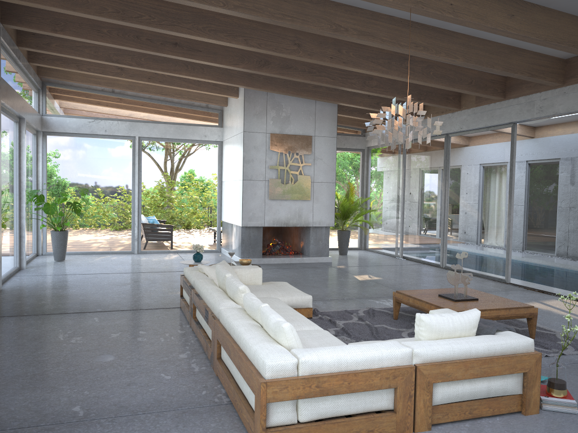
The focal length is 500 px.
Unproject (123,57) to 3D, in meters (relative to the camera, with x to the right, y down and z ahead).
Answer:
(-2.86, -2.76, 8.67)

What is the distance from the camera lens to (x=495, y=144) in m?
8.89

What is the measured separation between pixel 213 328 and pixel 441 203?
7.42 meters

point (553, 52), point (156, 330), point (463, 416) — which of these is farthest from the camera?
point (553, 52)

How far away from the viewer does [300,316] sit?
15.4 feet

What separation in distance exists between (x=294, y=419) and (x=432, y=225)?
27.7 feet

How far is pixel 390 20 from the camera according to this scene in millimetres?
6371

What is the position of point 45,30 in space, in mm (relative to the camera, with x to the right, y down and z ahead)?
(-3503, -2683, 7200)

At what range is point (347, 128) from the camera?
1306cm

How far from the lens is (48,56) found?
9259 millimetres

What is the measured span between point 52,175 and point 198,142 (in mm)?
3272

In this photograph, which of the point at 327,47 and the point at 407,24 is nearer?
the point at 407,24

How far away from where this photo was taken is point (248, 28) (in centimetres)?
697

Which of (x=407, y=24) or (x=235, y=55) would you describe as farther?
(x=235, y=55)

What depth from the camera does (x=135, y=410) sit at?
331 centimetres

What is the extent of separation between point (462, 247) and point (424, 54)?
448 centimetres

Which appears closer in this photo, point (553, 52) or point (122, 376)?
point (122, 376)

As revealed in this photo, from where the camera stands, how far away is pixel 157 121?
11510 mm

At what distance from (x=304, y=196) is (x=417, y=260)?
2.98 m

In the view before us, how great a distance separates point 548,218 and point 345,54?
8.42 m

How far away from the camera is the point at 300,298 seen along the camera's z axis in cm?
575

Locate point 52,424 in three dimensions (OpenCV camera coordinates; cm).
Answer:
(-146, 129, 310)

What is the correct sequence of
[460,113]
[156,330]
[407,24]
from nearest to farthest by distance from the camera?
[156,330] < [407,24] < [460,113]
